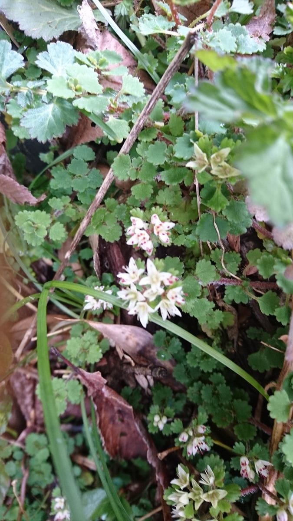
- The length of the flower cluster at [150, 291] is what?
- 0.8 inches
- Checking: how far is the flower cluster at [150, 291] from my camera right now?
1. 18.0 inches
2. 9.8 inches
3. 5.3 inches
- 3. 5.3 inches
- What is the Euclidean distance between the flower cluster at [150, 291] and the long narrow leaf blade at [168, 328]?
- 0.9 inches
